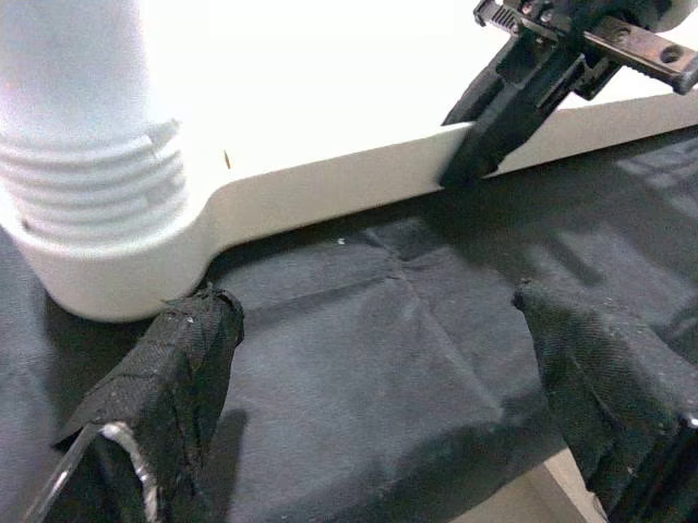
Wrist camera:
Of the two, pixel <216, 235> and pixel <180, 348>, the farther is pixel <216, 235>.
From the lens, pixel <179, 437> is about 7.0 cm away.
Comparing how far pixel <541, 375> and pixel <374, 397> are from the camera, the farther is pixel <374, 397>.
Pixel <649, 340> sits 7.0 cm from the camera.
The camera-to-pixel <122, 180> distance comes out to 10.8 cm.
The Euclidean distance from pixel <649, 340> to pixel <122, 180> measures 11.5 cm.
